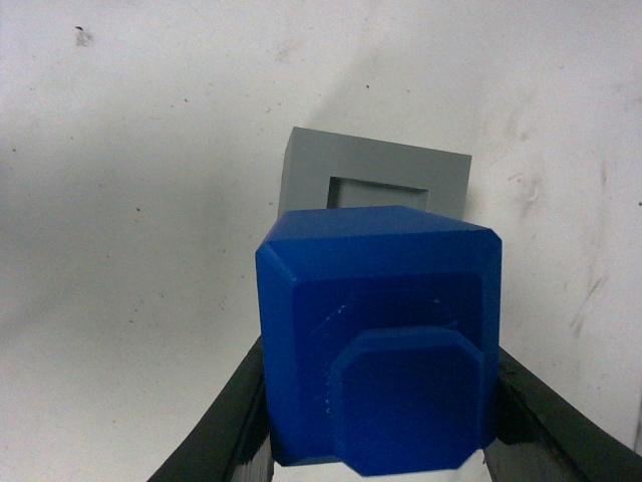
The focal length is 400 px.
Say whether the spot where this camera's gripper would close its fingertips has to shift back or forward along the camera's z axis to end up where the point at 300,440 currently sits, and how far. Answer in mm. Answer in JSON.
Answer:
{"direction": "back", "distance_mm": 29}

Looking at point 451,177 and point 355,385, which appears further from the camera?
point 451,177

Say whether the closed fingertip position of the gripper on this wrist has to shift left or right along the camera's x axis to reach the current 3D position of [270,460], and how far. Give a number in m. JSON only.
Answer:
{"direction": "left", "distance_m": 0.019}

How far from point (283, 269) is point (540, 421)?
0.051 meters

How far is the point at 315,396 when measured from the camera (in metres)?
0.069

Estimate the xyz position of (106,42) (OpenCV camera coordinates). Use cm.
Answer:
(-12.8, -12.1, 23.6)

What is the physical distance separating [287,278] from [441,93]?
0.252 metres

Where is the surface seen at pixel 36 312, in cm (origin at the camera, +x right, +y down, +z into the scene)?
(-17.5, 4.1, 24.3)

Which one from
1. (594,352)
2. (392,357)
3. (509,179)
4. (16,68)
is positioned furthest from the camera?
(594,352)

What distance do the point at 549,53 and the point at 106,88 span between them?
1.007 ft

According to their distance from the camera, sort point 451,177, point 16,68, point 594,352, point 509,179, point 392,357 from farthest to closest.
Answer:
1. point 594,352
2. point 509,179
3. point 16,68
4. point 451,177
5. point 392,357

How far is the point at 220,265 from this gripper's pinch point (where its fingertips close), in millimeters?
175

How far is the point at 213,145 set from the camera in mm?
251

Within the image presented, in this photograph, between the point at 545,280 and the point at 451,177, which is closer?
the point at 451,177

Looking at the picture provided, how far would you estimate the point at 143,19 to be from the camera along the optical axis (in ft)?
0.782

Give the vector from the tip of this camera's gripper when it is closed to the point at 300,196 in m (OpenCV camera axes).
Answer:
(-0.018, -0.046, 0.093)

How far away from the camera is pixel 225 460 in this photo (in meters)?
0.061

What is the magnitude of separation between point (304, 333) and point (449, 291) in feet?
0.084

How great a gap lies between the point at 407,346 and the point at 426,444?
2.0 cm

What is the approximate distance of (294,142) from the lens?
0.629 ft

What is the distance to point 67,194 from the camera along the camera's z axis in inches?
9.44

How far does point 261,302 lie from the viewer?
7.4 cm

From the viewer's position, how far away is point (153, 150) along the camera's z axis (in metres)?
0.246

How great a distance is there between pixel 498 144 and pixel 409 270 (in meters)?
0.258

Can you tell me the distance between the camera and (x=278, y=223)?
104 millimetres

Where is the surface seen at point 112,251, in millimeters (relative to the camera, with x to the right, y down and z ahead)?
(-130, 4, 247)

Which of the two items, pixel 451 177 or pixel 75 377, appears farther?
pixel 75 377
